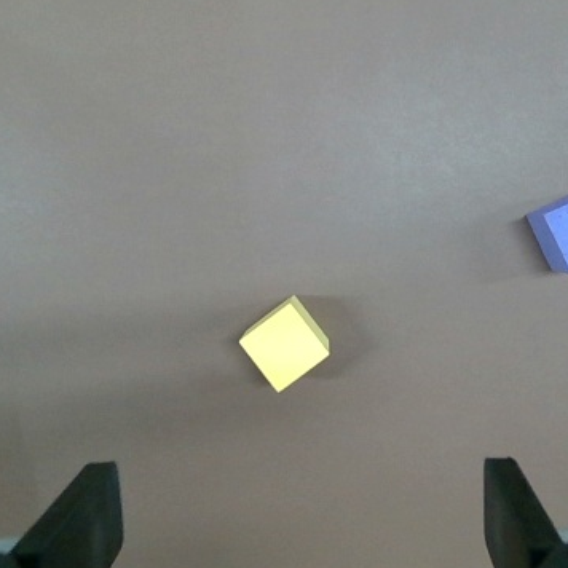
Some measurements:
Give the depth of the yellow cube at (286, 343) relative to the camera. [cm] Just the number.
56

Should the end effector go left or right so it's aligned with the yellow cube at (286, 343)?
left

